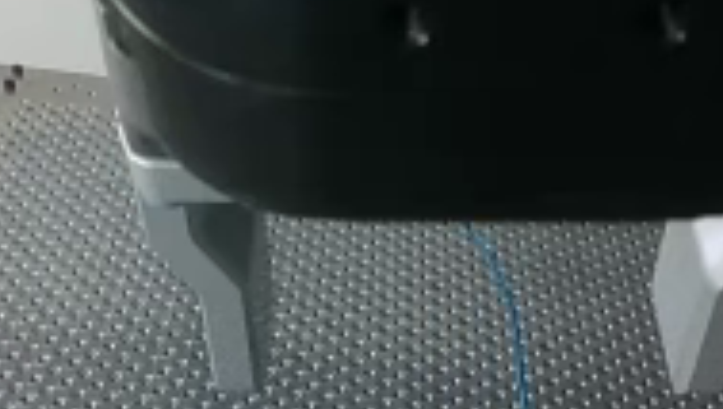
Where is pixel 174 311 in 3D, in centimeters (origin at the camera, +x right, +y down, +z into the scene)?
(-13.5, 7.7, 83.4)

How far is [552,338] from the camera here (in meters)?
0.853

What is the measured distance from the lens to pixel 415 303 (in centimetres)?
87.2

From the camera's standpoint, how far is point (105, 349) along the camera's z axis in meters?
0.792

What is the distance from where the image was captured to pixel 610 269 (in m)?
0.938

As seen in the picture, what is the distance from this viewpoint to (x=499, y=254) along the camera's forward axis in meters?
0.939

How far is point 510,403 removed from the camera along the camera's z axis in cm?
78.9

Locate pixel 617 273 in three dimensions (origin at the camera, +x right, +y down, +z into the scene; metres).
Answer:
(0.207, 0.056, 0.935)

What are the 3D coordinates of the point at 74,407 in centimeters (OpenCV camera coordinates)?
(-18.5, 13.1, 74.3)

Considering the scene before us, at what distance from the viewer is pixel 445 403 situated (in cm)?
78.2

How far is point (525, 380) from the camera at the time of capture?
78.9 centimetres

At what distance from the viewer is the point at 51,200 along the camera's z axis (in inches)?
36.86
